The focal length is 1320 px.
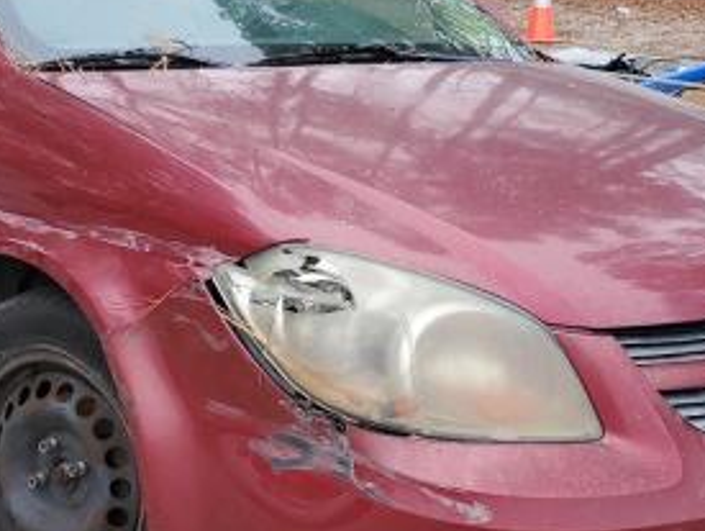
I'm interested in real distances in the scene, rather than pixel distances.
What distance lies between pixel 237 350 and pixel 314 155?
0.44 metres

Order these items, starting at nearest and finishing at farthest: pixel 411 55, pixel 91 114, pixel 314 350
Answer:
pixel 314 350
pixel 91 114
pixel 411 55

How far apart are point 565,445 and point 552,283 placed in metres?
0.25

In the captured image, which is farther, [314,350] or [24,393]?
[24,393]

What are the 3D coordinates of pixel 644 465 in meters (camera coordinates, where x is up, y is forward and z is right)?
(-0.30, 1.98, 0.43)

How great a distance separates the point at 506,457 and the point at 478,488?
0.07 meters

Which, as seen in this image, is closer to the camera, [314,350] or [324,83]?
[314,350]

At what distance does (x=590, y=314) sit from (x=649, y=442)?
0.69ft

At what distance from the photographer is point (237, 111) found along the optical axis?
8.11 ft

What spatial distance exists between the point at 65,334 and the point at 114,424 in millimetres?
184

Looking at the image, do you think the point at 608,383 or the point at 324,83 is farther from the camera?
the point at 324,83

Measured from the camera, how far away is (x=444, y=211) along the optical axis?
217cm

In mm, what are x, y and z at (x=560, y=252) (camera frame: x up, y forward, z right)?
(20, 2134, 327)

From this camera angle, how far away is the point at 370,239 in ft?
6.78

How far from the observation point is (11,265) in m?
2.53

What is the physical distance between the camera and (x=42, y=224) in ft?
7.78

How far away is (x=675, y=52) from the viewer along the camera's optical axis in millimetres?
12929

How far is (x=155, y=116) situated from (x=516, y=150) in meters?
0.68

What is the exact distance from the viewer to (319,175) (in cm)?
222

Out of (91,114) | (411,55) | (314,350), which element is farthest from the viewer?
(411,55)

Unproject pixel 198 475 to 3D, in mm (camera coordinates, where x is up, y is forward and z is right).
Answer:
(-334, 2076, -245)

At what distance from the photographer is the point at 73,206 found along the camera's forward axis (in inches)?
91.4

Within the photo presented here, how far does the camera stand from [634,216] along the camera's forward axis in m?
2.30
